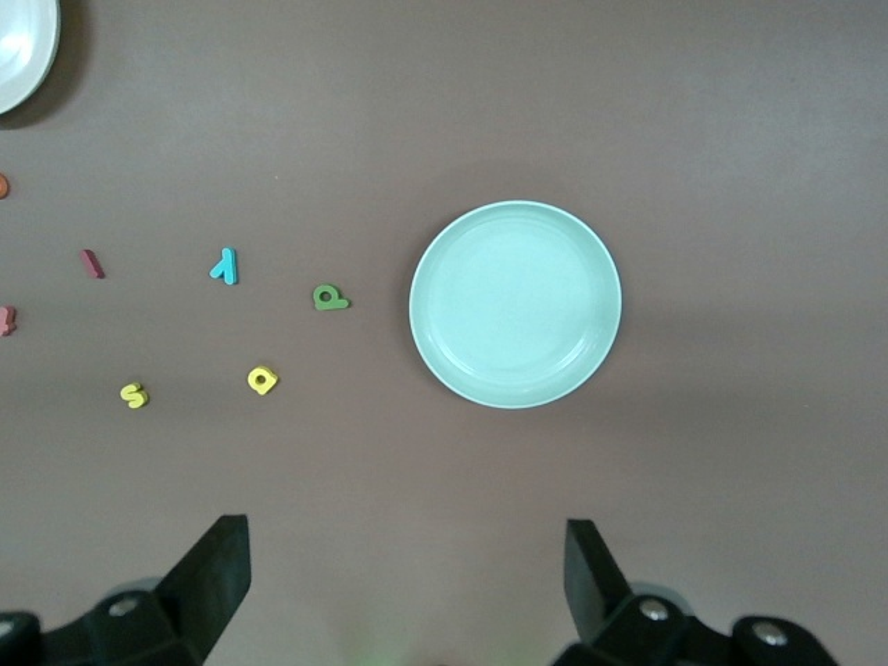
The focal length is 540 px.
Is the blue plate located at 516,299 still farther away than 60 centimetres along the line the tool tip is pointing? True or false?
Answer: False
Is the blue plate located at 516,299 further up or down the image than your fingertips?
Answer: Up
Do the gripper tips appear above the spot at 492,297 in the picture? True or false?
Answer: False
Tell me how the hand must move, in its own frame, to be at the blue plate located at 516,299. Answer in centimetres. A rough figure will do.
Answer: Right 8 centimetres, then up 5 centimetres, then forward 37 centimetres
